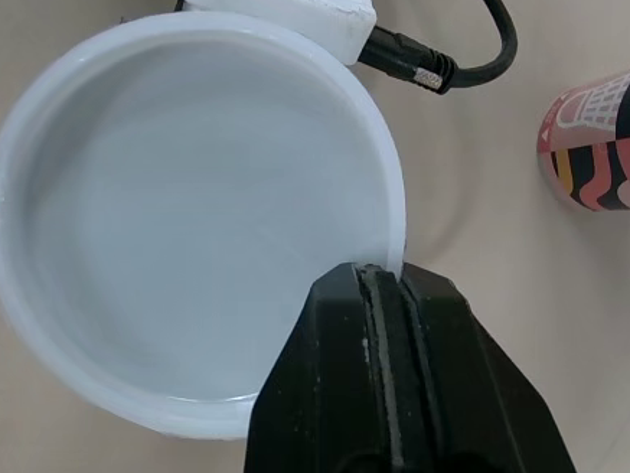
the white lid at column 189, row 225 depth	105 millimeters
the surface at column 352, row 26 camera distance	120 millimeters
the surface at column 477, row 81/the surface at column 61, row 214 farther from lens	the surface at column 477, row 81
